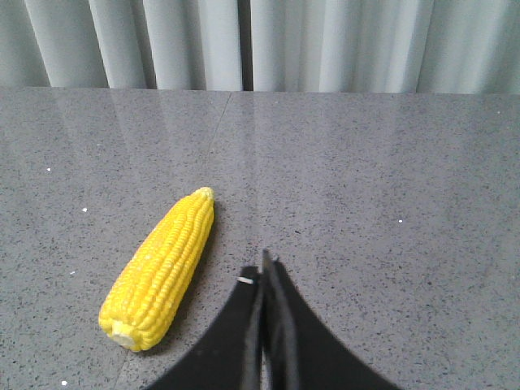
For the corn, the width is 5 cm.
The corn appears at a camera distance of 28 cm.
